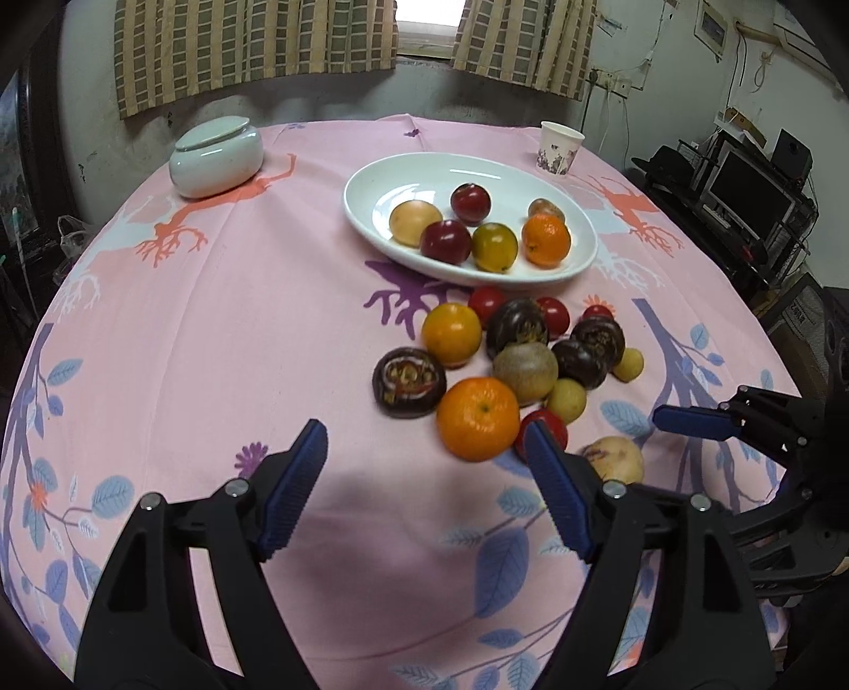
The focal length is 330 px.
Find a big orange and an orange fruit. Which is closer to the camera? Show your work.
Big orange: pixel (452, 331), depth ≈ 19.3 cm
Orange fruit: pixel (478, 420), depth ≈ 15.5 cm
Comparison: 15.5 < 19.3
Answer: orange fruit
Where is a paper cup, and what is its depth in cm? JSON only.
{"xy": [561, 142], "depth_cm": 39.6}
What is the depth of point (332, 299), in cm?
23.5
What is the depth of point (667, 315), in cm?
27.5
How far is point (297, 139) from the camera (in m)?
0.44
